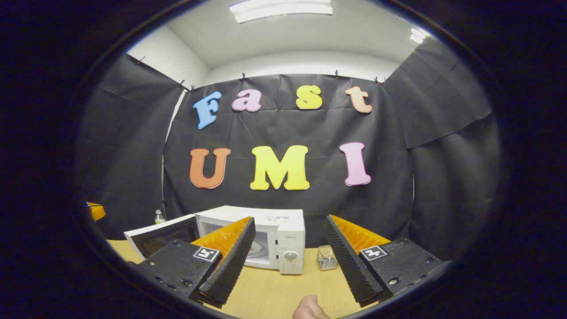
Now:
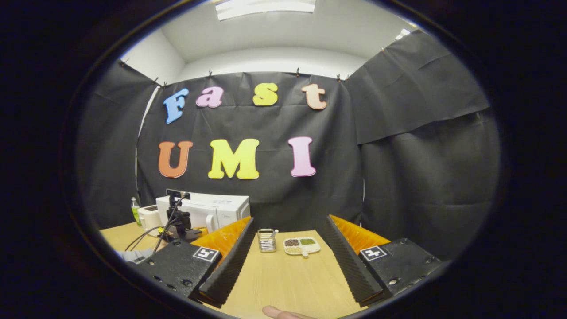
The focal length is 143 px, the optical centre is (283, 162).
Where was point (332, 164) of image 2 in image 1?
[384, 170]
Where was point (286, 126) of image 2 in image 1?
[335, 132]
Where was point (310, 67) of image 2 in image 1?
[347, 70]
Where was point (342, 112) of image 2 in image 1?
[388, 116]
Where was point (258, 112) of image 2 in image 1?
[303, 116]
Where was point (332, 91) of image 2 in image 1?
[374, 93]
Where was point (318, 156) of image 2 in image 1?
[370, 163]
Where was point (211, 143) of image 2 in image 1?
[253, 151]
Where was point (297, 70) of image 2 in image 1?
[336, 72]
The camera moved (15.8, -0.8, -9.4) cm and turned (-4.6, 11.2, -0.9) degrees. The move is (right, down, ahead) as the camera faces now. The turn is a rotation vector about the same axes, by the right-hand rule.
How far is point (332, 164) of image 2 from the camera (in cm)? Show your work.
In image 1: (384, 170)
Lens distortion: too large to triangulate
Estimated depth ≈ 97.8 cm
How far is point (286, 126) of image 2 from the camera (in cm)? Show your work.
In image 1: (335, 132)
Lens distortion: too large to triangulate
Estimated depth ≈ 100.2 cm
